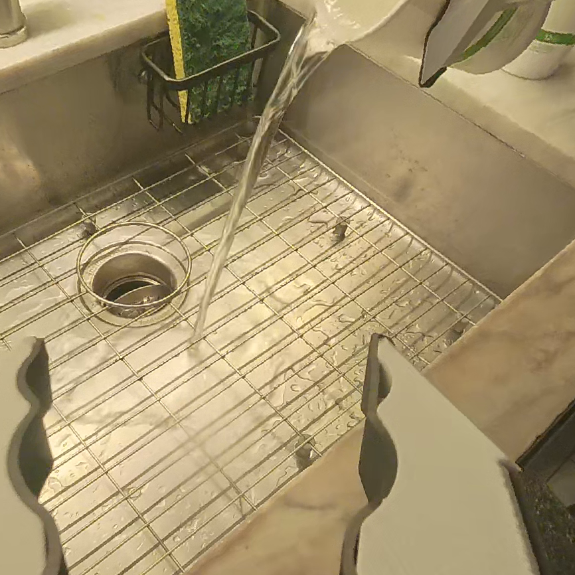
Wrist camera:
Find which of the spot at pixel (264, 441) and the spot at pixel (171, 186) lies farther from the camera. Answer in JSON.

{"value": "spot at pixel (171, 186)"}

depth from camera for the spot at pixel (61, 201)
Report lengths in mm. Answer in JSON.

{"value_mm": 606}

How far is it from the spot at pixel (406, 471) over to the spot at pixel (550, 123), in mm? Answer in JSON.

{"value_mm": 519}

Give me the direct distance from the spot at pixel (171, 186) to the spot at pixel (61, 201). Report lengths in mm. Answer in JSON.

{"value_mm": 133}

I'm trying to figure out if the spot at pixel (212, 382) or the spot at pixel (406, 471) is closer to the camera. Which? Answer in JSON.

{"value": "spot at pixel (406, 471)"}

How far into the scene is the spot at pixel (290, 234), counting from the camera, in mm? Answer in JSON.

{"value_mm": 655}

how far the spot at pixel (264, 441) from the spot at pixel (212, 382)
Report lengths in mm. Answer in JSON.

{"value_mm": 78}

